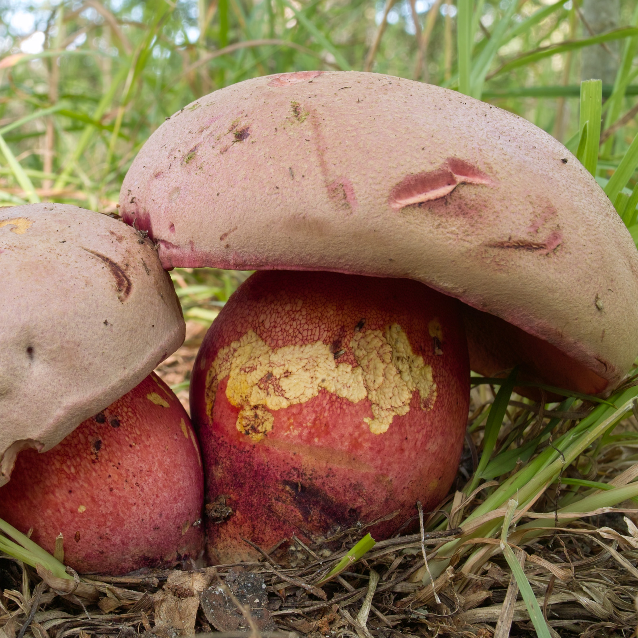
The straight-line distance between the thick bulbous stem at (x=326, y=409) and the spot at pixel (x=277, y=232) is 6.1 centimetres.
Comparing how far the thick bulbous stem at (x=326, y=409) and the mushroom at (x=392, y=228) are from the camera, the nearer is the mushroom.
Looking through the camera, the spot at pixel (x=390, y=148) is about 18.1 centimetres away.
